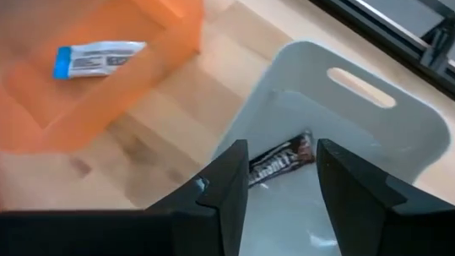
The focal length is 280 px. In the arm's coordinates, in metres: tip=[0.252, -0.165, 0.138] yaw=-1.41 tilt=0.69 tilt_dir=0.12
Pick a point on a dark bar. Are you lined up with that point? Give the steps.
Dark bar: pixel (280, 160)
Spot straight below the gripper: (270, 179)
Offset right in the image ≈ 0.010 m
Offset up in the image ≈ 0.016 m
Image right, in the arm's axes = (cos(yaw), sin(yaw)) = (cos(-1.41), sin(-1.41)) = (0.160, -0.987)
Image up, in the arm's axes = (-sin(yaw), cos(yaw)) = (0.987, 0.160)
Move = offset right * image right + offset up * image up = 0.010 * (0.160, -0.987) + 0.016 * (0.987, 0.160) = (0.017, -0.007) m
Goal = tip + move = (0.252, -0.165) + (0.017, -0.007) = (0.269, -0.172) m
Length of the move = sqrt(0.017^2 + (-0.007)^2) = 0.018 m
Lined up (within 0.02 m)? 0.018 < 0.02, so yes
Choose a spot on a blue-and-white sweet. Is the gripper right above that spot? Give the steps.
Blue-and-white sweet: pixel (99, 57)
Spot straight below the gripper: (270, 179)
Offset right in the image ≈ -0.156 m
Offset up in the image ≈ 0.103 m
Image right, in the arm's axes = (cos(yaw), sin(yaw)) = (cos(-1.41), sin(-1.41)) = (0.160, -0.987)
Image up, in the arm's axes = (-sin(yaw), cos(yaw)) = (0.987, 0.160)
Move = offset right * image right + offset up * image up = -0.156 * (0.160, -0.987) + 0.103 * (0.987, 0.160) = (0.077, 0.170) m
Goal = tip + move = (0.252, -0.165) + (0.077, 0.170) = (0.329, 0.005) m
Length of the move = sqrt(0.077^2 + 0.170^2) = 0.187 m
Lined up (within 0.02 m)? 0.187 >= 0.02, so no
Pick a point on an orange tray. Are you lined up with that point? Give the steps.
Orange tray: pixel (164, 8)
Spot straight below the gripper: (270, 179)
Offset right in the image ≈ -0.112 m
Offset up in the image ≈ 0.174 m
Image right, in the arm's axes = (cos(yaw), sin(yaw)) = (cos(-1.41), sin(-1.41)) = (0.160, -0.987)
Image up, in the arm's axes = (-sin(yaw), cos(yaw)) = (0.987, 0.160)
Move = offset right * image right + offset up * image up = -0.112 * (0.160, -0.987) + 0.174 * (0.987, 0.160) = (0.154, 0.138) m
Goal = tip + move = (0.252, -0.165) + (0.154, 0.138) = (0.406, -0.027) m
Length of the move = sqrt(0.154^2 + 0.138^2) = 0.207 m
Lined up (within 0.02 m)? 0.207 >= 0.02, so no
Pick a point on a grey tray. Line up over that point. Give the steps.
Grey tray: pixel (400, 139)
Spot straight below the gripper: (270, 179)
Offset right in the image ≈ 0.106 m
Offset up in the image ≈ 0.030 m
Image right, in the arm's axes = (cos(yaw), sin(yaw)) = (cos(-1.41), sin(-1.41)) = (0.160, -0.987)
Image up, in the arm's axes = (-sin(yaw), cos(yaw)) = (0.987, 0.160)
Move = offset right * image right + offset up * image up = 0.106 * (0.160, -0.987) + 0.030 * (0.987, 0.160) = (0.047, -0.100) m
Goal = tip + move = (0.252, -0.165) + (0.047, -0.100) = (0.299, -0.265) m
Length of the move = sqrt(0.047^2 + (-0.100)^2) = 0.110 m
Lined up before moving (within 0.02 m)? 0.110 >= 0.02, so no
